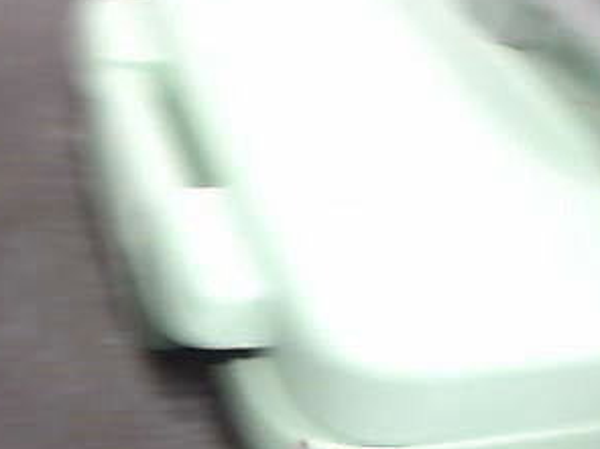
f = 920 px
Operator: what is distance between the spot at pixel (352, 382) and the spot at pixel (238, 143)
Give it in centimetres. Roughly is fine.
Robot: Approximately 9 cm.
Operator: At what distance from the camera does the spot at pixel (133, 35) appear, in centimetres? Roughly is fine.
Robot: Approximately 35 cm.
Operator: Along the viewing direction, how far away is the spot at pixel (326, 340), in centimetres? Roughly is fine.
Robot: Approximately 24 cm.
